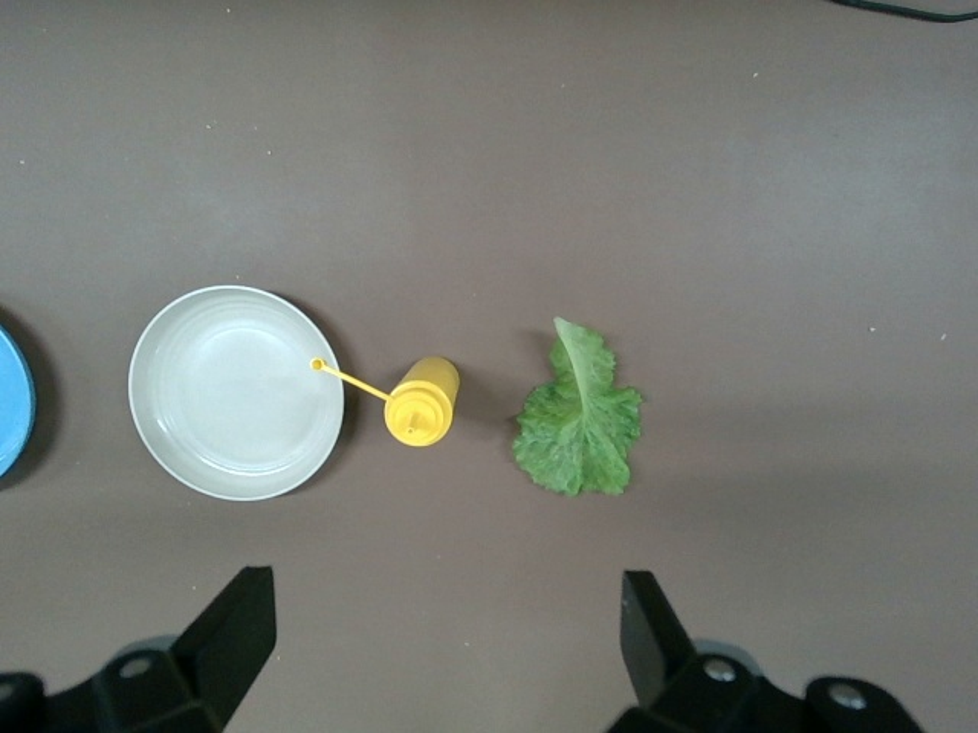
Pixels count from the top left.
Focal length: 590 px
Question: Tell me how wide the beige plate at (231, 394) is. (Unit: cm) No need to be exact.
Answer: 20

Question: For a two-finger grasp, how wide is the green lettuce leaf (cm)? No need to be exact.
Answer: 11

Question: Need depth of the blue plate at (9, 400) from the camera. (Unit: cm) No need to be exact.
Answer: 55

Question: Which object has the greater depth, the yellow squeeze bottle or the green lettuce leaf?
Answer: green lettuce leaf

